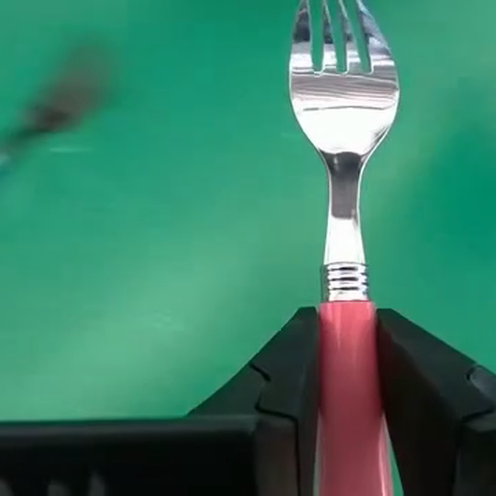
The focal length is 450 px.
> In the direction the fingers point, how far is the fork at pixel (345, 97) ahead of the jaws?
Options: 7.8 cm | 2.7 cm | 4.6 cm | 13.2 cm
2.7 cm
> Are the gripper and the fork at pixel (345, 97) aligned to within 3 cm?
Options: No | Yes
No
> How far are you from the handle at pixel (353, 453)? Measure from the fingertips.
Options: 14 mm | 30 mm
30 mm
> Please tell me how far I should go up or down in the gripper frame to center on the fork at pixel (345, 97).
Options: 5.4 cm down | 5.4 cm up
5.4 cm up
